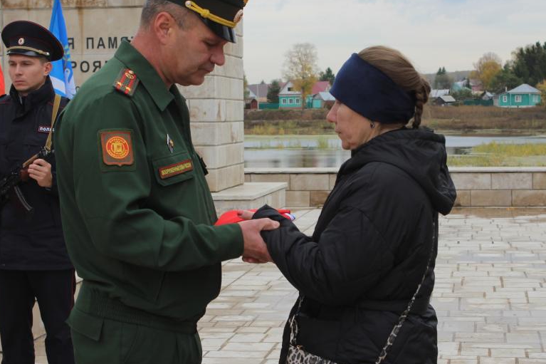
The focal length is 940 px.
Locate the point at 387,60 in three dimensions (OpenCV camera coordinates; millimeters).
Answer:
(314, -331, 2577)

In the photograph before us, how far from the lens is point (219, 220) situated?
8.72 ft

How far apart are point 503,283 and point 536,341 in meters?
2.27

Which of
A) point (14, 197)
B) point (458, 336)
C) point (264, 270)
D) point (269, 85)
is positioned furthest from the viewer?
point (269, 85)

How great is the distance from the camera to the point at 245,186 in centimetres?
1310

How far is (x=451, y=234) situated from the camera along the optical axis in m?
12.3

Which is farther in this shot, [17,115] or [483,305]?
[483,305]

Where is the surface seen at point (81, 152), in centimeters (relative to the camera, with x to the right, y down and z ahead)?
(-48, -7, 237)

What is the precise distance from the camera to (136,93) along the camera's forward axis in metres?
2.46

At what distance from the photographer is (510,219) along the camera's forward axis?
45.4 ft

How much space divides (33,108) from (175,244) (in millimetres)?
2481

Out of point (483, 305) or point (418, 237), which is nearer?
point (418, 237)

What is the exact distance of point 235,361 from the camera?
19.7 ft

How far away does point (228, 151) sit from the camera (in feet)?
40.8

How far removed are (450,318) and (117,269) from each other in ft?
17.0

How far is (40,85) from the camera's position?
180 inches

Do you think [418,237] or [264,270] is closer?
[418,237]

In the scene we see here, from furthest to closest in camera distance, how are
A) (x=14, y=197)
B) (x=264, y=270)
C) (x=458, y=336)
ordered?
(x=264, y=270), (x=458, y=336), (x=14, y=197)

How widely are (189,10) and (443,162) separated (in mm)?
817

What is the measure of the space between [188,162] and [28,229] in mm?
2157

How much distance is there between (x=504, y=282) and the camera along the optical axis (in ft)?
28.7

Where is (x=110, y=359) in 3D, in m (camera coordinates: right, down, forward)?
(-0.43, 0.47, 2.48)

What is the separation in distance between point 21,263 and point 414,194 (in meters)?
2.51
